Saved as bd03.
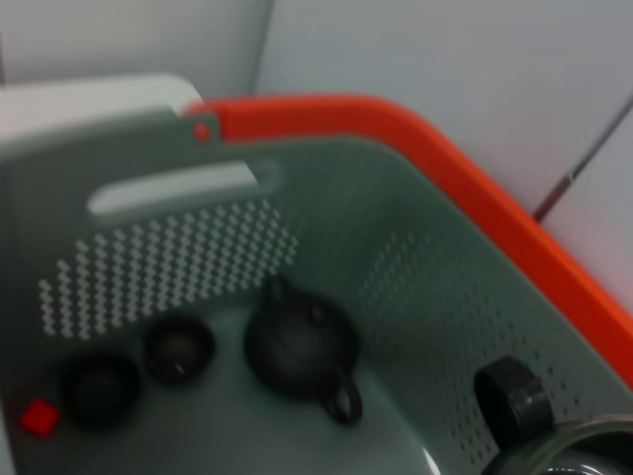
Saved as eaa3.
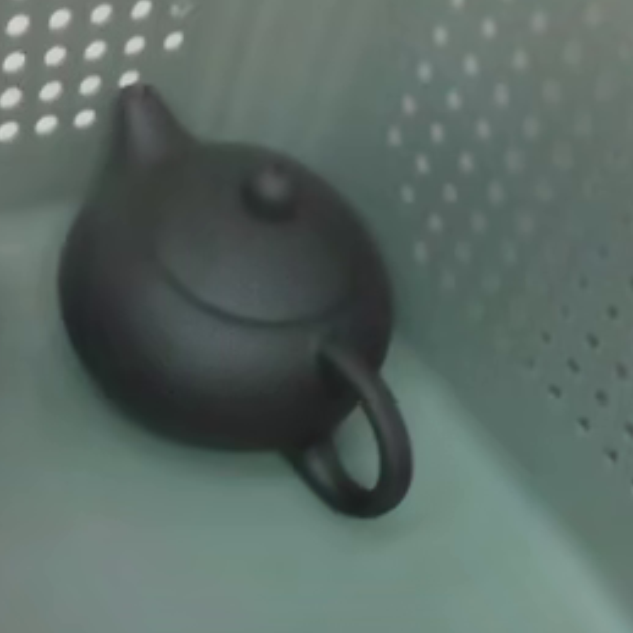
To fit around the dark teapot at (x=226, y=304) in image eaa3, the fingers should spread 79 mm.
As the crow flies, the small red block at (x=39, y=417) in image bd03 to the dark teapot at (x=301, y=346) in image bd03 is 161 mm.
